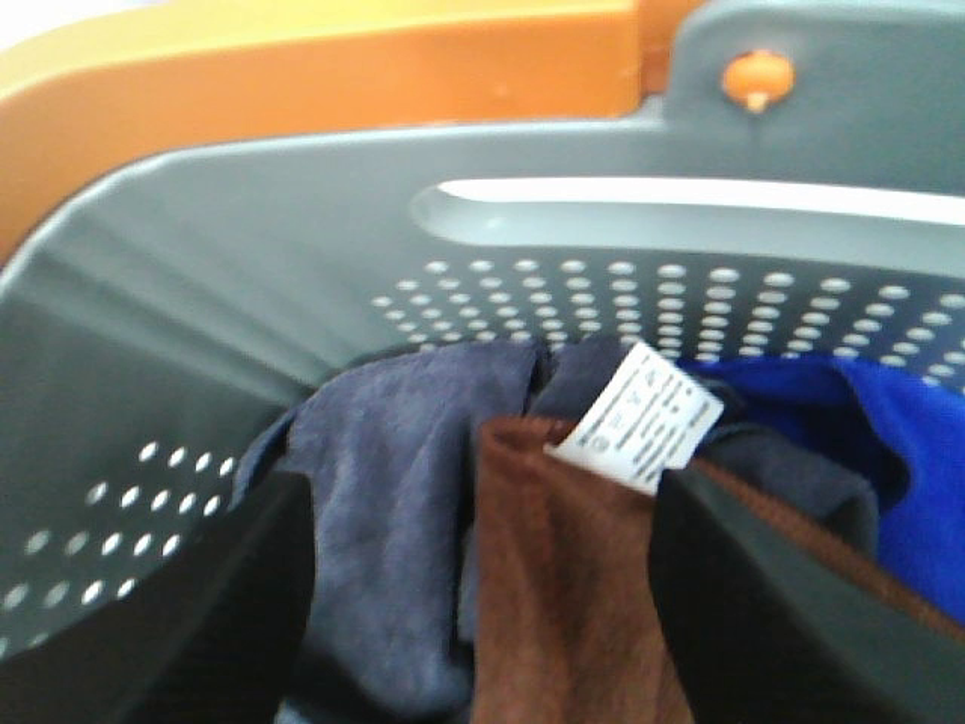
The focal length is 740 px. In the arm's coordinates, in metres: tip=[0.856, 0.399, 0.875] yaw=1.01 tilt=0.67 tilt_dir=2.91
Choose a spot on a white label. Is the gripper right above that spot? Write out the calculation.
White label: at (634, 418)
Going straight down, the gripper lands at: (521, 526)
Error right in the picture ≈ 0.024 m
Error up in the picture ≈ 0.023 m
Picture right, in the arm's axes = (cos(yaw), sin(yaw)) = (cos(1.01), sin(1.01)) = (0.532, 0.847)
Picture up, in the arm's axes = (-sin(yaw), cos(yaw)) = (-0.847, 0.532)
Move = error right * picture right + error up * picture up = 0.024 * (0.532, 0.847) + 0.023 * (-0.847, 0.532) = (-0.007, 0.033) m
New position = tip + move = (0.856, 0.399) + (-0.007, 0.033) = (0.849, 0.432) m
Distance to move = sqrt((-0.007)^2 + 0.033^2) = 0.034 m
Lined up (within 0.02 m)? 0.034 >= 0.02, so no
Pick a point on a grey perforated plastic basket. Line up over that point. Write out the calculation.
Grey perforated plastic basket: at (228, 288)
Going straight down, the gripper lands at: (521, 526)
Error right in the picture ≈ -0.061 m
Error up in the picture ≈ 0.049 m
Picture right, in the arm's axes = (cos(yaw), sin(yaw)) = (cos(1.01), sin(1.01)) = (0.532, 0.847)
Picture up, in the arm's axes = (-sin(yaw), cos(yaw)) = (-0.847, 0.532)
Move = error right * picture right + error up * picture up = -0.061 * (0.532, 0.847) + 0.049 * (-0.847, 0.532) = (-0.074, -0.026) m
New position = tip + move = (0.856, 0.399) + (-0.074, -0.026) = (0.782, 0.373) m
Distance to move = sqrt((-0.074)^2 + (-0.026)^2) = 0.078 m
Lined up already (within 0.02 m)? 0.078 >= 0.02, so no
